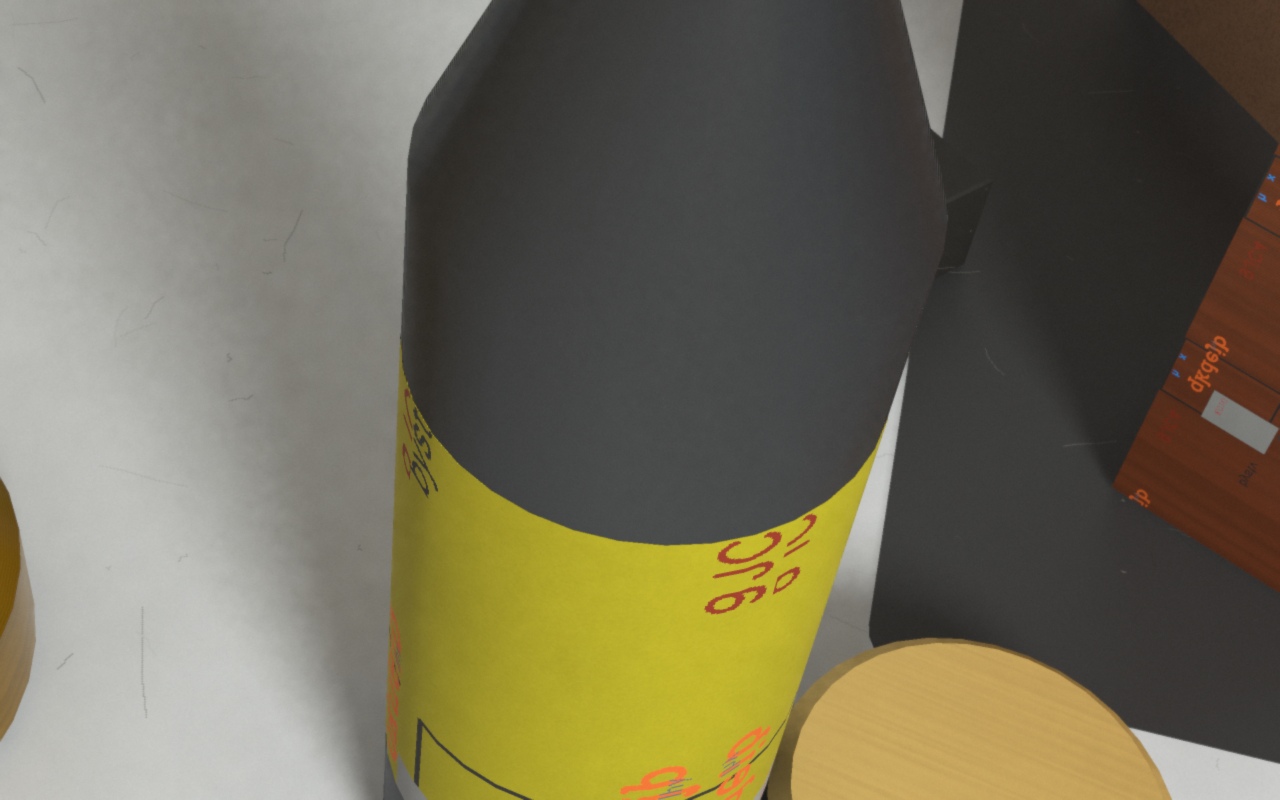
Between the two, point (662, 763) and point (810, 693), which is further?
point (810, 693)

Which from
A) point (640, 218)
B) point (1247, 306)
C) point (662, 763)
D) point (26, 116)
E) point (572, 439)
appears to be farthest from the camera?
point (26, 116)

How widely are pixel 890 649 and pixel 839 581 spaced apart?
0.054 metres

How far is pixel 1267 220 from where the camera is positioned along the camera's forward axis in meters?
0.411

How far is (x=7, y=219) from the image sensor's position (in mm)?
502

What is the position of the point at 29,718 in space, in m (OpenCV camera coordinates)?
(-0.130, 0.068, 0.406)

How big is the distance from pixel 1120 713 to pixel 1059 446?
81mm

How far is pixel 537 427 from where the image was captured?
25.5 centimetres

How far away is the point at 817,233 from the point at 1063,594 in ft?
0.812

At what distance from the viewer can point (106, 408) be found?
46.4 cm

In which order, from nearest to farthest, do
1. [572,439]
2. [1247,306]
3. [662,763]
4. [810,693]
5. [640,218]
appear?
[640,218], [572,439], [662,763], [810,693], [1247,306]

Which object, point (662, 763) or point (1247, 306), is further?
point (1247, 306)

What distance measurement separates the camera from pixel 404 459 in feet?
0.966

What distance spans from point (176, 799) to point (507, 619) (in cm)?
14.2

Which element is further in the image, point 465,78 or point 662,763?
point 662,763

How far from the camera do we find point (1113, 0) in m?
0.628

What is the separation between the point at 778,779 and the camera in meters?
0.380

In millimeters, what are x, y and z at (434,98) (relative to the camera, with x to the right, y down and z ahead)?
(-28, -41, 259)

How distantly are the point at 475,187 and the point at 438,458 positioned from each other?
0.164 ft

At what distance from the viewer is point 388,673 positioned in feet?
1.156

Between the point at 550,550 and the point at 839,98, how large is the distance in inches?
3.18

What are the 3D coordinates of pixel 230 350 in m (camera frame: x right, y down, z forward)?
(-0.104, -0.013, 0.481)

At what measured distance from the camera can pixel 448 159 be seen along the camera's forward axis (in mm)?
249
